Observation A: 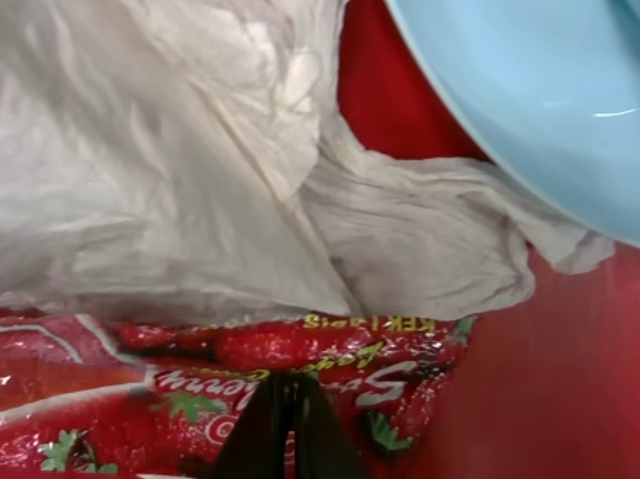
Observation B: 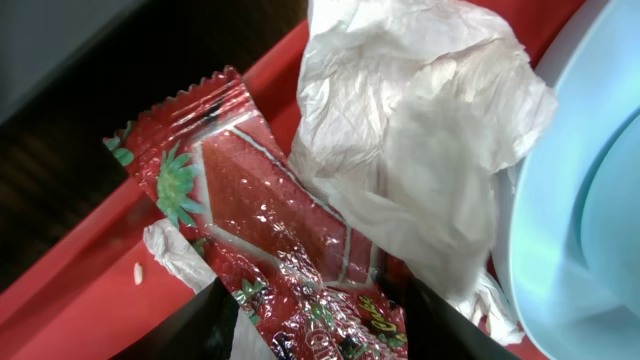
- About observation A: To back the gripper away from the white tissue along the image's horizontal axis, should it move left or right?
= right
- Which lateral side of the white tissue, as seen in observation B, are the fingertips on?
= left
